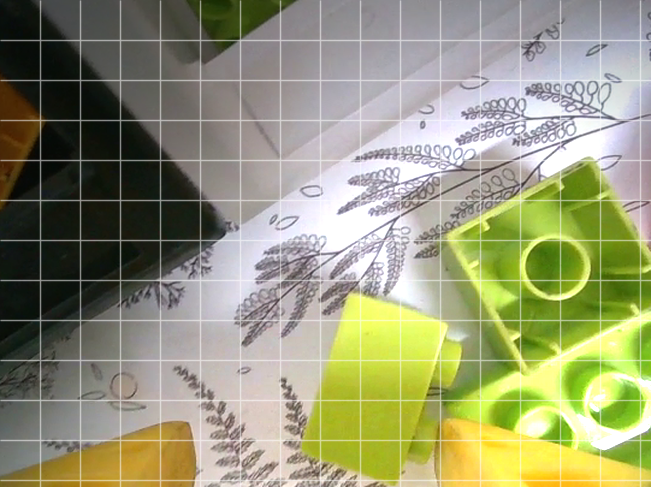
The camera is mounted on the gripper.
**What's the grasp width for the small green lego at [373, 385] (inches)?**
roughly 0.8 in

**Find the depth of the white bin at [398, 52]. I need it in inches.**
roughly 3.2 in

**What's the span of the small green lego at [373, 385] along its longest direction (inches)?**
roughly 1.2 in

